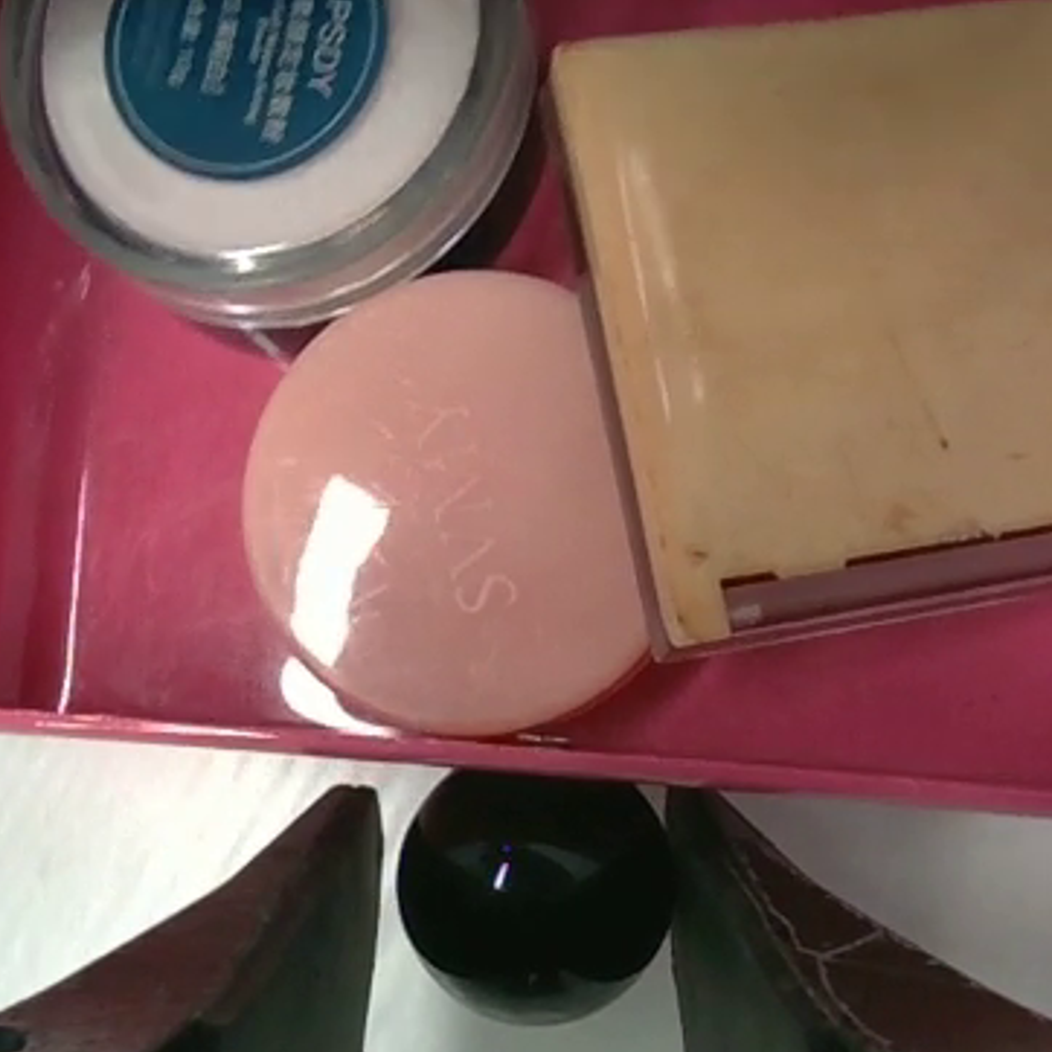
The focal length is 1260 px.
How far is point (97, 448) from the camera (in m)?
0.165
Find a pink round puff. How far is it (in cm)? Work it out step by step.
Pixel: (451, 501)
Opposite edges: (387, 294), (486, 737)
Apparent size = sqrt((486 - 387)^2 + (737 - 294)^2) = 454 px
True size: about 4.8 cm
Depth = focal length * true size / apparent size = 1260 * 4.8 / 454 = 13.3 cm
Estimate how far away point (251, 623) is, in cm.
16.1
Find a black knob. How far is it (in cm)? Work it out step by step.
Pixel: (536, 908)
Opposite edges: (525, 1022), (545, 776)
Apparent size = sqrt((545 - 525)^2 + (1022 - 776)^2) = 247 px
True size: about 2.5 cm
Depth = focal length * true size / apparent size = 1260 * 2.5 / 247 = 12.8 cm
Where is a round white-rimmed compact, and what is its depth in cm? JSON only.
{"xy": [248, 79], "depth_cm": 13.2}
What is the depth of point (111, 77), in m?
0.133
